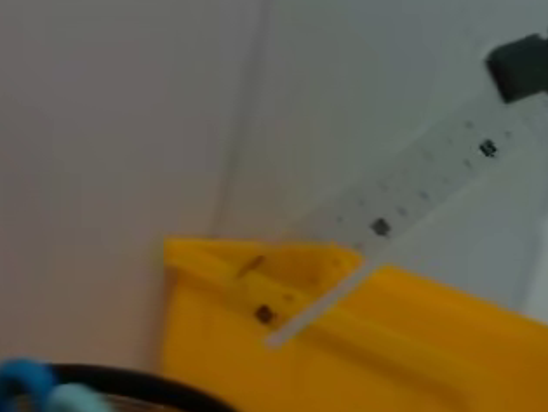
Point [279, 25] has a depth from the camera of 54.3 cm.
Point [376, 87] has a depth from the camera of 62.5 cm.
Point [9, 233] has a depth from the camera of 45.1 cm.
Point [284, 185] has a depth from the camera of 58.0 cm.
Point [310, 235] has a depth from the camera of 60.5 cm.
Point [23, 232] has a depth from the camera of 45.5 cm.
